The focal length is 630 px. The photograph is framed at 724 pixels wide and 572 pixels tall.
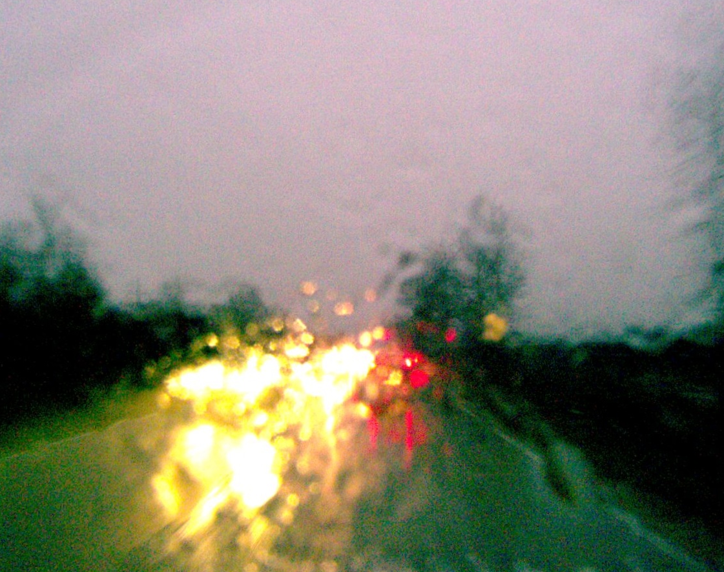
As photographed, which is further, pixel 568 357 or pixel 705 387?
pixel 568 357

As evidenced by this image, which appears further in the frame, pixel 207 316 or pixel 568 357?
pixel 207 316

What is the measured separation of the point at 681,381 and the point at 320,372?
28.7 meters

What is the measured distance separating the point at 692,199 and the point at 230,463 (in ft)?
32.8

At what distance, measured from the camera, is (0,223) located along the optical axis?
19.6m

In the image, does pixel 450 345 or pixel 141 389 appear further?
pixel 141 389

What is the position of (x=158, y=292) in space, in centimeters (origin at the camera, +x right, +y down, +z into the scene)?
(-1108, 46, 3437)

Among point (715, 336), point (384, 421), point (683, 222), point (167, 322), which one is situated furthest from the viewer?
point (167, 322)

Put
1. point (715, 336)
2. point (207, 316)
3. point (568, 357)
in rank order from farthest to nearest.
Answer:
point (207, 316) > point (568, 357) > point (715, 336)

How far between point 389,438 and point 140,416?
25.0ft

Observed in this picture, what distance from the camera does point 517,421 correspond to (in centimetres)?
1314

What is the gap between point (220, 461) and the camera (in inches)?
335

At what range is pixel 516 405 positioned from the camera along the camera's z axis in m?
17.3

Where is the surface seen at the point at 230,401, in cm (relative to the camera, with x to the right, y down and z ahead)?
(-354, 312, 1668)

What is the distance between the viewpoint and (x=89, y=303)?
74.8 feet

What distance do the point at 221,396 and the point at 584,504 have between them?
12.2 metres

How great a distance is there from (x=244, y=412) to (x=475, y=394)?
772 centimetres

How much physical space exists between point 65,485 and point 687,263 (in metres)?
11.5

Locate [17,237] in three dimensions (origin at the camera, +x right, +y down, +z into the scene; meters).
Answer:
(-10.63, -1.39, 19.67)

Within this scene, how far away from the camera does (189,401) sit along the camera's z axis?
738 inches

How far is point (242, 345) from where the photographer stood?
665 inches

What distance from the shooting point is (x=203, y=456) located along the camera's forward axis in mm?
8859

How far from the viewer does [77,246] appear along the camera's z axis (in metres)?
22.4
